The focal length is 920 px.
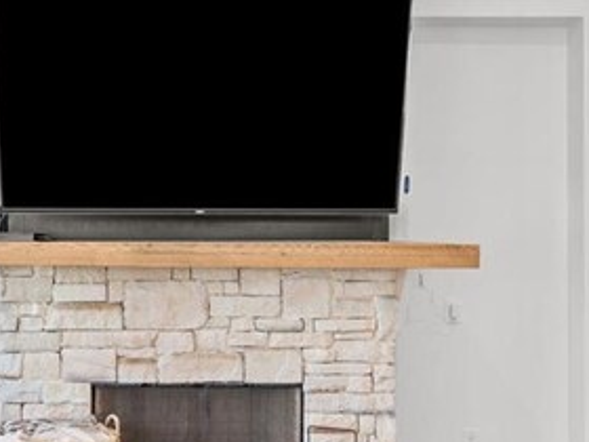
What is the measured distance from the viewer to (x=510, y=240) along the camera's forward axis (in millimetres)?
4454

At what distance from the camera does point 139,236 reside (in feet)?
11.8

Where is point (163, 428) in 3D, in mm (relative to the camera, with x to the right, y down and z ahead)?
(-526, 830, 3633)

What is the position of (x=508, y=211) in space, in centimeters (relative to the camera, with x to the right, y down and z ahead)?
(100, -4, 445)

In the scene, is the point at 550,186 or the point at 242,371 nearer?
the point at 242,371

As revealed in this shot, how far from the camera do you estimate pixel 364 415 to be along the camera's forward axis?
353 centimetres

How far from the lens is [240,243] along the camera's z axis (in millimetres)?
3325

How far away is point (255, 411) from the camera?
3.68 metres

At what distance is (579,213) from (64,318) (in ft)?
7.81

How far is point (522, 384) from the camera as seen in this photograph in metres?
4.44

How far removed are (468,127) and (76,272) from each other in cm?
202

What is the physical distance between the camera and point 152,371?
11.3 ft

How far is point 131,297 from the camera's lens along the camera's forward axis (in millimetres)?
3457

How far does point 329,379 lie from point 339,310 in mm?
267

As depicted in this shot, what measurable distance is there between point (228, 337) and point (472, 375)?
1.45 meters

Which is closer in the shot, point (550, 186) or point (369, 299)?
point (369, 299)

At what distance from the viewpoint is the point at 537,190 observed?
14.7ft

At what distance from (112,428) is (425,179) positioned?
6.34 feet

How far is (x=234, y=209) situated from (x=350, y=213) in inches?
17.2

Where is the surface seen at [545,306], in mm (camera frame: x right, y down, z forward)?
(1176, 404, 4457)

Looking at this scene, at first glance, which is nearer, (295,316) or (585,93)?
(295,316)
